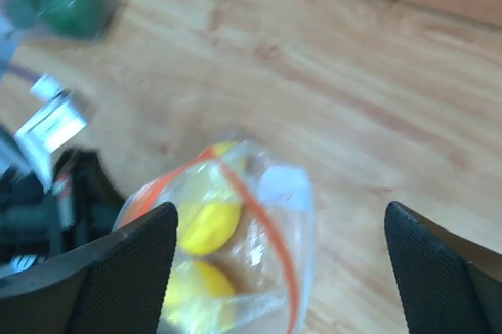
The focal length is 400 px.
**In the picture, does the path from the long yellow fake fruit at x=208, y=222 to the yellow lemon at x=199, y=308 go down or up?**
down

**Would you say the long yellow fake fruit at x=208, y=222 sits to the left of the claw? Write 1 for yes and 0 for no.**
1

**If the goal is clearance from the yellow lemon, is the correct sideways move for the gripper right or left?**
right

